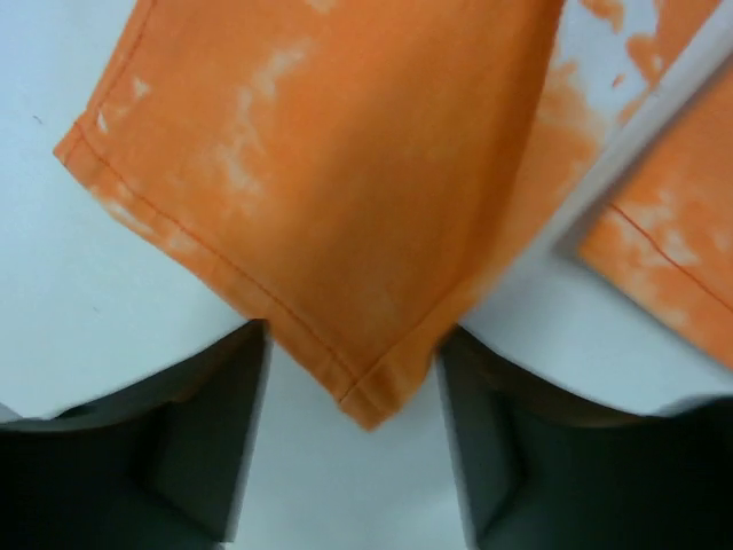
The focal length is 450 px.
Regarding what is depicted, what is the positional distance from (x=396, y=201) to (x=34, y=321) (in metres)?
0.18

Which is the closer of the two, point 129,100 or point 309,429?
point 129,100

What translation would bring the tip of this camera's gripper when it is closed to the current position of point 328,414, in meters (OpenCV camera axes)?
(-0.010, 0.039, 0.034)

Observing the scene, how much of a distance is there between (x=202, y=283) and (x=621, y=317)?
14.5 cm

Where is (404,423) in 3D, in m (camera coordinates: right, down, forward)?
(0.014, 0.057, 0.174)

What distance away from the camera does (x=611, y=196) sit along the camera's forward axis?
0.400ft

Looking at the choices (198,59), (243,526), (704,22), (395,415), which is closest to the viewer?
(704,22)

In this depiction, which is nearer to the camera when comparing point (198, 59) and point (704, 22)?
point (704, 22)

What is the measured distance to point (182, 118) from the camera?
0.14 m

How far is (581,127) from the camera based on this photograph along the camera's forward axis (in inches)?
4.37

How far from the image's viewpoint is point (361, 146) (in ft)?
0.41

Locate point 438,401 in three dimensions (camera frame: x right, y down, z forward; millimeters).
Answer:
(26, 46, 166)

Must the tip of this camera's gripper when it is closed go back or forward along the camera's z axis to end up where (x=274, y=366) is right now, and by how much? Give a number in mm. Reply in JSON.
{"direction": "forward", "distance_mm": 31}

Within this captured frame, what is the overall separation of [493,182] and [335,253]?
0.165 feet

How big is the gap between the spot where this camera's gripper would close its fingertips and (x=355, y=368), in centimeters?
1.5

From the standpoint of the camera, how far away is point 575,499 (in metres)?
0.06

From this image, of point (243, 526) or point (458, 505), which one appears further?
point (243, 526)

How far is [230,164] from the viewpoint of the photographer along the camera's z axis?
13.5cm

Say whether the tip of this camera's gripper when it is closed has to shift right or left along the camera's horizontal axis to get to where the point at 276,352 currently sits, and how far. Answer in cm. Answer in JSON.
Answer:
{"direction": "left", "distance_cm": 3.0}

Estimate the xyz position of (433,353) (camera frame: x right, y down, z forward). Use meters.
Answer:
(0.022, 0.025, 0.151)

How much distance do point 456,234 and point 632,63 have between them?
5.8 centimetres

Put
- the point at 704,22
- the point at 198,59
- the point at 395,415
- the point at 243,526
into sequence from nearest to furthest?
the point at 704,22 → the point at 198,59 → the point at 395,415 → the point at 243,526

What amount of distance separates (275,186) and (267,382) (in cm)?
8.7

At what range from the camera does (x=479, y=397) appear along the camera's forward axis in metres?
0.10

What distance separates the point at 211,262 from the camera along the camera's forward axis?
0.15 metres

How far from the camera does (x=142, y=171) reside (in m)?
0.14

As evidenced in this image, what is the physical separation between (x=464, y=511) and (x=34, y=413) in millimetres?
224
